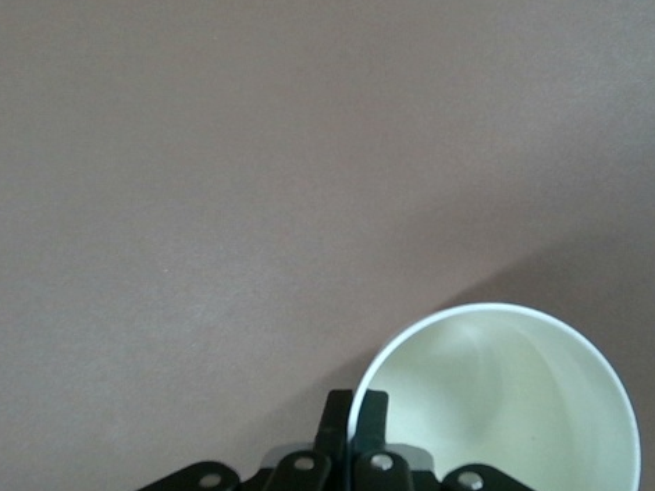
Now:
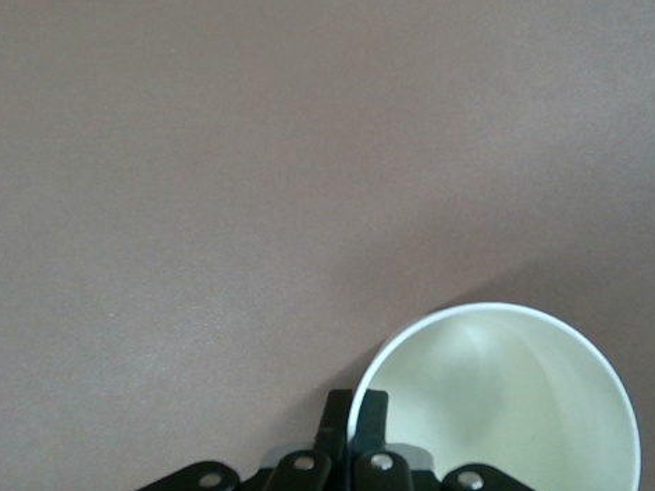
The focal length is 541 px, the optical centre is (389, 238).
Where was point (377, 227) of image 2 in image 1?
[395, 196]
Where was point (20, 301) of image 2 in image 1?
[88, 258]
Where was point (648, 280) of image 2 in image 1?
[637, 245]
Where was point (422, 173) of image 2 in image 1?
[435, 148]
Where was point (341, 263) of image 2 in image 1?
[363, 228]
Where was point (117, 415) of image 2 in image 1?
[172, 355]
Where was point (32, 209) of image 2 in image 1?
[97, 179]
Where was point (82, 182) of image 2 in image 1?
[139, 156]
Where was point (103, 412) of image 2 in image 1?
[161, 353]
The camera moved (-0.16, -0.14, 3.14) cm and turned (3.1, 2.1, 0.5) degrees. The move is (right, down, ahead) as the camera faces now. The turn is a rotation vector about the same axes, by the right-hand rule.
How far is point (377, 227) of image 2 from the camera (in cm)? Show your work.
Match in image 1: (395, 196)
Lens distortion: small
With the camera's turn undone = (395, 196) rotated by (-3.1, -2.1, -0.5) degrees = (375, 225)
Shift in x = 375 - 377 = -2 px, too small to triangulate
Estimated depth ~ 23.2 cm
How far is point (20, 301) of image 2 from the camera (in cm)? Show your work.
Match in image 1: (88, 258)
Lens distortion: small
With the camera's turn undone = (88, 258) rotated by (-3.1, -2.1, -0.5) degrees = (61, 291)
Shift in x = 61 - 20 = 41 px
Pixels from centre = 61 - 389 = -328 px
Depth = (focal length * move right - pixels from centre * move ahead) / shift = (541 * (-0.16) - (-328) * 3.14) / 41 = (-86.56 - (-1029.92)) / 41 = 943.36 / 41 = 23.0 cm
